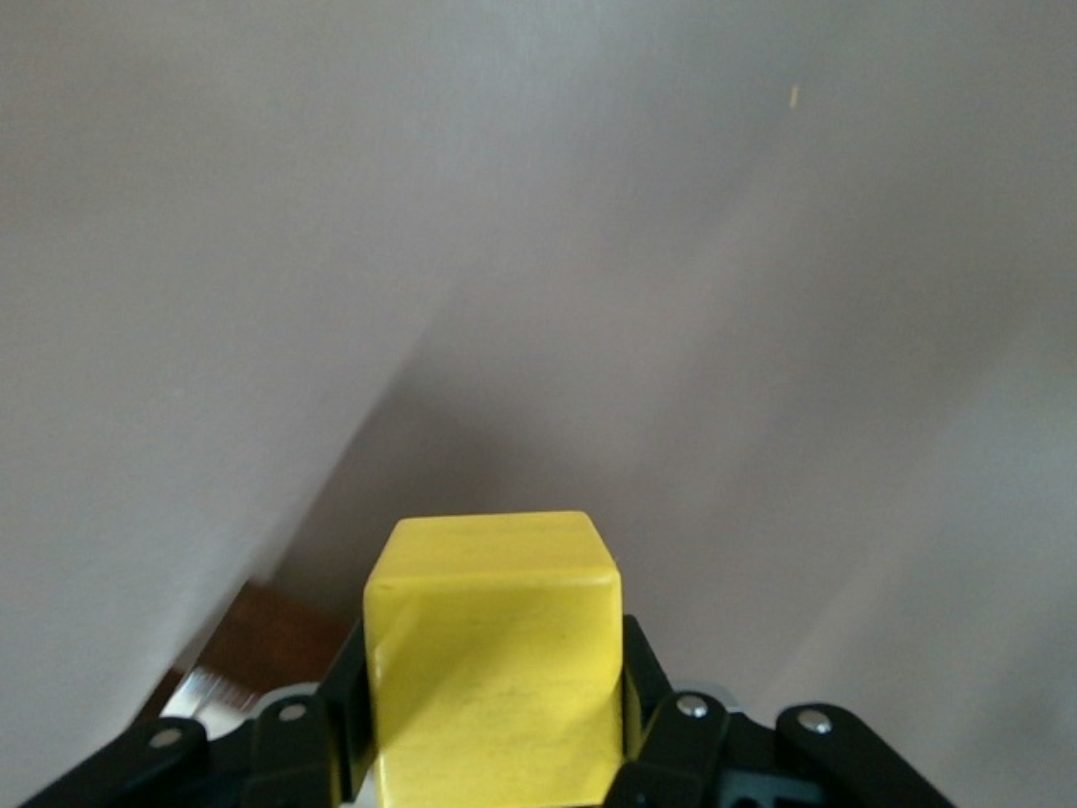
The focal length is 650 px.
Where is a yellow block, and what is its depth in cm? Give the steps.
Location: (492, 613)
Opposite edges: (369, 666), (621, 657)
Apparent size = √((621 − 369)² + (666 − 657)²) = 252 px
Physical size ≈ 4.8 cm
Depth = focal length × physical size / apparent size = 650 × 4.8 / 252 = 12.4 cm
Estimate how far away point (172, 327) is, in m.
0.37
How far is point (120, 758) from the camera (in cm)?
10.0
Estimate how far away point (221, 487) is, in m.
0.39
